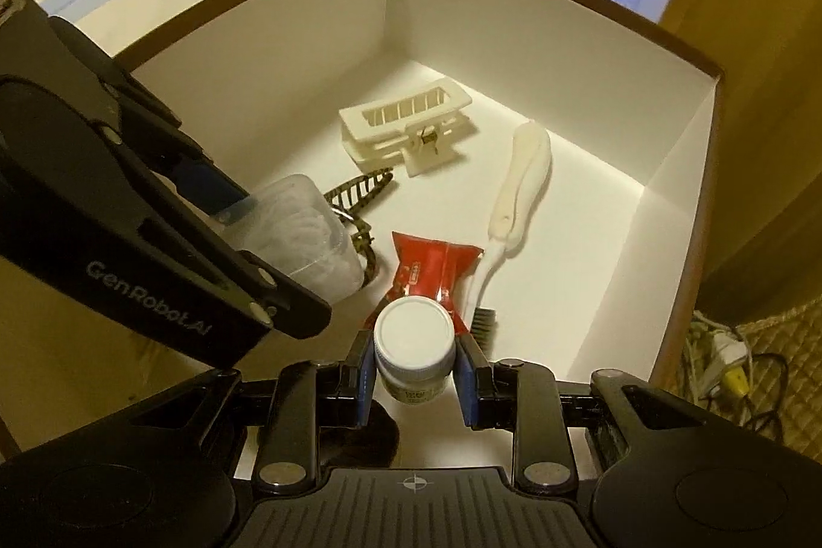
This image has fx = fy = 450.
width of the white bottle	2 centimetres
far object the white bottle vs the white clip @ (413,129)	The white clip
